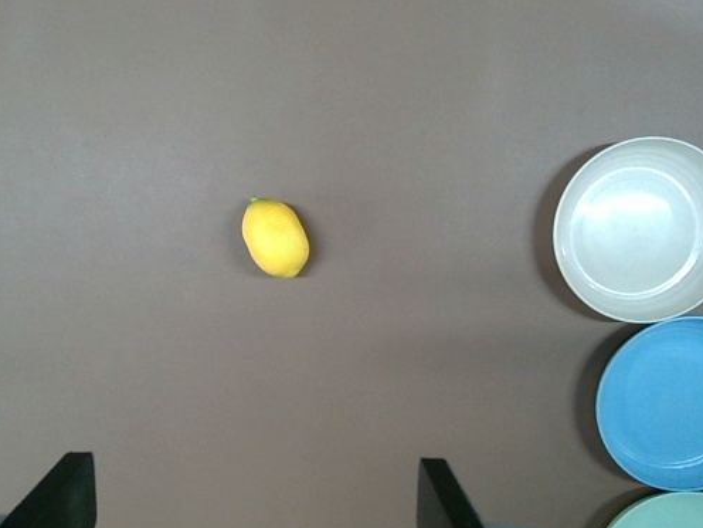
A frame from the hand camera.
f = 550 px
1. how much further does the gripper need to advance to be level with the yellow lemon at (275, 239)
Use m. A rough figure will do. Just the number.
0.40
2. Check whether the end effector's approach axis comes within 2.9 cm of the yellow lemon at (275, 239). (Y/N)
N
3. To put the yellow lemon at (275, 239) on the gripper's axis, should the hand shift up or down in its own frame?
up
